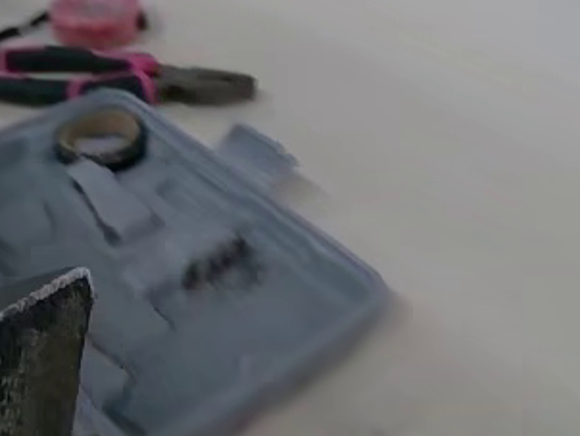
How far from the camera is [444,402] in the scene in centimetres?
25.9

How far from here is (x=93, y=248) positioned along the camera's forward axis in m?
0.305

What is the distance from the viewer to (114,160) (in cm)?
34.8

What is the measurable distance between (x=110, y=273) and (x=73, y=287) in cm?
20.3

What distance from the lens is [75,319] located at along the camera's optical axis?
96mm

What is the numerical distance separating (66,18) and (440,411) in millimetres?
341

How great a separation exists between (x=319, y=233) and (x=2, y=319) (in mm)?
238

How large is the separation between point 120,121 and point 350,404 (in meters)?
0.193

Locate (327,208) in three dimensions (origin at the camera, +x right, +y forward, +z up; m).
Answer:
(0.016, 0.343, 0.004)

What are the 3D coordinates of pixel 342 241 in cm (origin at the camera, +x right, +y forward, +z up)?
(2.2, 32.6, -1.0)

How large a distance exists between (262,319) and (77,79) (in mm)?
200

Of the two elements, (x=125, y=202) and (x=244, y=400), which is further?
(x=125, y=202)

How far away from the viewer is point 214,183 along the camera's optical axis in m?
0.337

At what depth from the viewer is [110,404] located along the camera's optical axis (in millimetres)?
236

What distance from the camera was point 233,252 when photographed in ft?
0.991

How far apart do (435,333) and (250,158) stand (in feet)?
0.386

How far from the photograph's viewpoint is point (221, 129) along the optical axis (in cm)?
39.4

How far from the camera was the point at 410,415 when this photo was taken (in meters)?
0.254

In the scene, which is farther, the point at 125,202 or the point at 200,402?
the point at 125,202

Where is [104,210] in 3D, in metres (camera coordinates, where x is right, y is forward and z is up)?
(-0.079, 0.320, 0.003)
